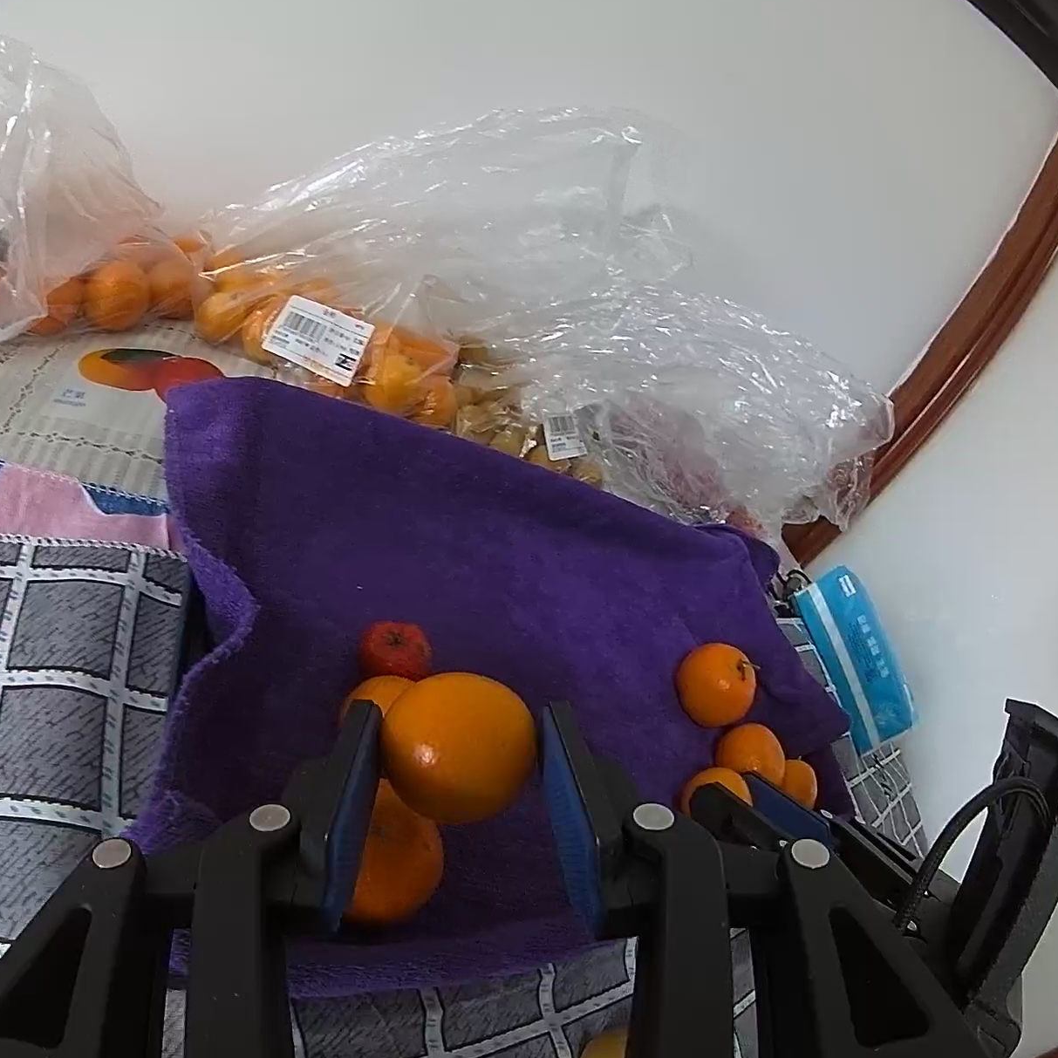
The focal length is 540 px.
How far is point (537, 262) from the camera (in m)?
0.29
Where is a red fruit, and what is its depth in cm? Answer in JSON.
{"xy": [394, 650], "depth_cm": 16.7}
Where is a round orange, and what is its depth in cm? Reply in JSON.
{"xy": [458, 746], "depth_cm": 10.1}
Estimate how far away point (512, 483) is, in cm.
25.9
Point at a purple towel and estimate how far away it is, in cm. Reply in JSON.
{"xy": [469, 568], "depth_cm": 23.9}
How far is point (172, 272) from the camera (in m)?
0.24
